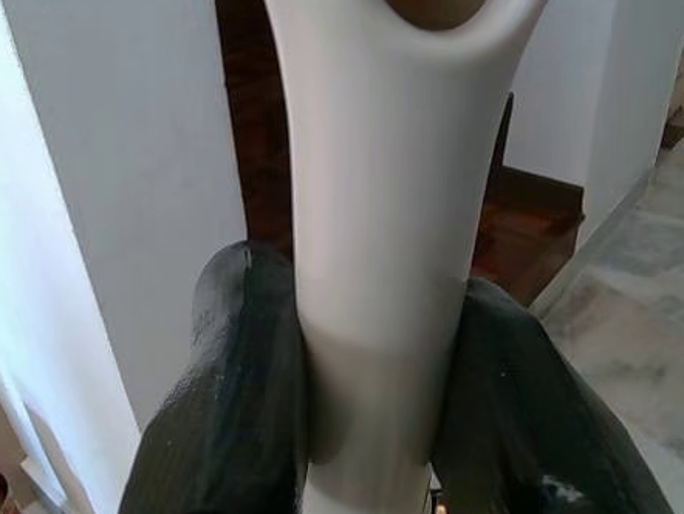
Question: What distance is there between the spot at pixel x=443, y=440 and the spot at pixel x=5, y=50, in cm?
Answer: Roughly 35.1 cm in a straight line.

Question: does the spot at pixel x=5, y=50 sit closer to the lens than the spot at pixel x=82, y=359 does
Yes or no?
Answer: yes

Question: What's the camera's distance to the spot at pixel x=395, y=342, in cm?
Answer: 7.3 cm, roughly.

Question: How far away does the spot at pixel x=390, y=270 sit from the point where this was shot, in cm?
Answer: Estimated at 6.7 cm.

